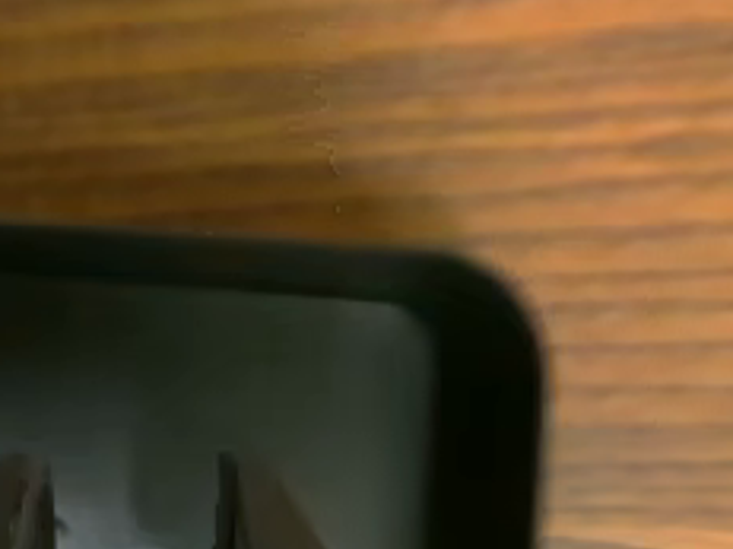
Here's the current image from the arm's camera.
**Compute the depth of the surface at column 398, row 191 in camera coordinates. No need to be exact. Write numbers in words.**
twenty-four centimetres

**depth from camera for the surface at column 90, row 309
No need to be exact. Write numbers in words.**
twenty-two centimetres

**What is the distance between the camera and the surface at column 464, row 509? No need to be exact. Write numbers in words.**
twenty-three centimetres

**Camera distance of the surface at column 144, row 369? No need to be exact. Write numbers in words.**
twenty-three centimetres

**Guess how far the surface at column 585, row 487 is from the lens. No need to be exact. Write numbers in words.**
twenty-five centimetres

**Distance of the surface at column 258, row 357 from camera < 41 centimetres? Write 1 for yes and 0 for no.**
1

**Give me the direct distance from the surface at column 585, row 487 to the surface at column 398, row 191. No need to be exact. Write numbers in words.**
eight centimetres

